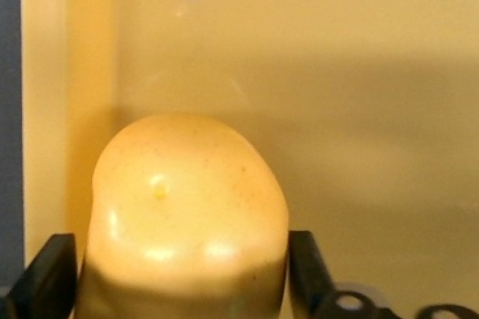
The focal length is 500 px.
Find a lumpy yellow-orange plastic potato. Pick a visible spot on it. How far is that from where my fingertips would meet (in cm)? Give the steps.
Where the fingertips would meet: pixel (182, 276), depth ≈ 16.4 cm
Lumpy yellow-orange plastic potato: pixel (181, 237), depth ≈ 13.2 cm
Ahead = object depth − fingertip depth = 13.2 − 16.4 = -3.2 cm
Right of the fingertips ≈ 0.2 cm
Down from the fingertips ≈ -2.2 cm
Straight-line distance = √(ahead² + right² + down²) = √((-3.2)² + 0.2² + (-2.2)²) = 3.9 cm
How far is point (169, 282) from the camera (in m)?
0.130
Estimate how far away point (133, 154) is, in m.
0.144
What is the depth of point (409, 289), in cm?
20.9
